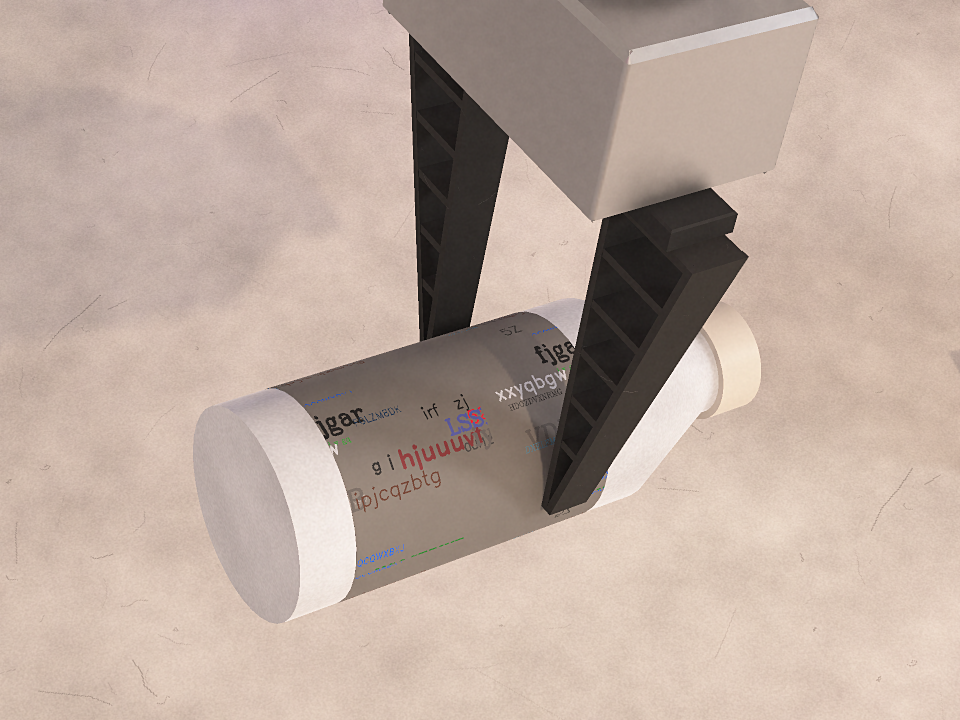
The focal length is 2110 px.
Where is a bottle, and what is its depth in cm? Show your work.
Location: (425, 454)
Endpoints: (447, 333), (515, 537)
Size in pixels = sqrt((515 - 447)**2 + (537 - 333)**2) = 215 px
Physical size ~ 5.4 cm
Depth = focal length * physical size / size in pixels = 2110 * 5.4 / 215 = 53.0 cm
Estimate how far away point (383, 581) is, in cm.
51.1
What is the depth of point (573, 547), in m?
0.69
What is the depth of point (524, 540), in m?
0.69
